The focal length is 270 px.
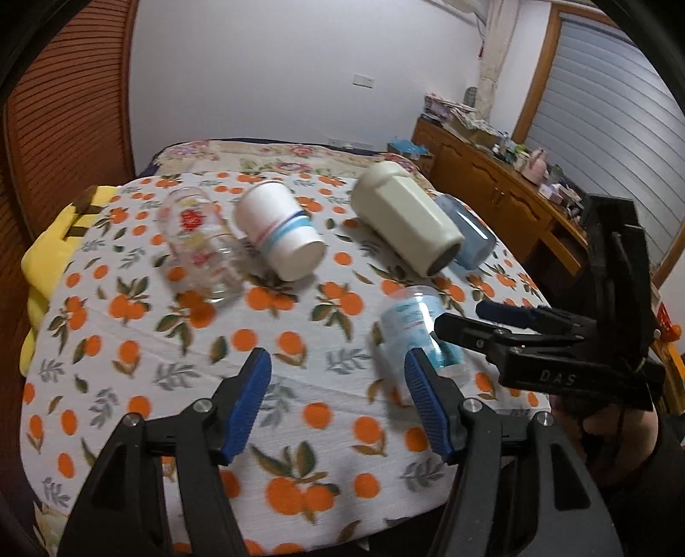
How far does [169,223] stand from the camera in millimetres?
199

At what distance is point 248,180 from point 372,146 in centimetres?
213.6

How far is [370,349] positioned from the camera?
0.718 ft

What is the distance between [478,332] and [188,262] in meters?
0.218

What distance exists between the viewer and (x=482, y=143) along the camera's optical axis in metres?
1.538

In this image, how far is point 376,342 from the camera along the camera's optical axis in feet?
0.742

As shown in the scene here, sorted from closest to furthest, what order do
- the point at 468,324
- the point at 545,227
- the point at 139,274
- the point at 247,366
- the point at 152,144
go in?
the point at 247,366 < the point at 468,324 < the point at 139,274 < the point at 545,227 < the point at 152,144

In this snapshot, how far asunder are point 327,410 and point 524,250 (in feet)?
4.922

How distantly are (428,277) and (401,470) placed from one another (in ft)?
0.716

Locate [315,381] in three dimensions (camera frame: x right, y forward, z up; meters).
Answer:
(-0.020, 0.187, -0.077)

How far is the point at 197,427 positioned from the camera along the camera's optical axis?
0.199 ft

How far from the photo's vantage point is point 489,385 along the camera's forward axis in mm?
215

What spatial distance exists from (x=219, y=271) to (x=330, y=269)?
0.116 m

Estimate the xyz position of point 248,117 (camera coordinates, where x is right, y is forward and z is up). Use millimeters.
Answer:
(-742, 1723, 1278)

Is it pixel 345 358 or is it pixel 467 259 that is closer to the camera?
pixel 345 358

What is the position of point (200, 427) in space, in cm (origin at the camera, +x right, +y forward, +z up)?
(-4.2, 6.1, -4.4)

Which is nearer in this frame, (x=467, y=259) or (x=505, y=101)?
(x=467, y=259)

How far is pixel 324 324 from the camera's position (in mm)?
227

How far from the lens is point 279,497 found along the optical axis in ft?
0.394

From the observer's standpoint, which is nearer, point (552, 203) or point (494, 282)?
point (494, 282)

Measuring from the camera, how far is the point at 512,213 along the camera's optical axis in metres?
1.290

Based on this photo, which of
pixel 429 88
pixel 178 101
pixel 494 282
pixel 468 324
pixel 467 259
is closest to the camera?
pixel 468 324

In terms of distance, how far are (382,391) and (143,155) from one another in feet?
8.190
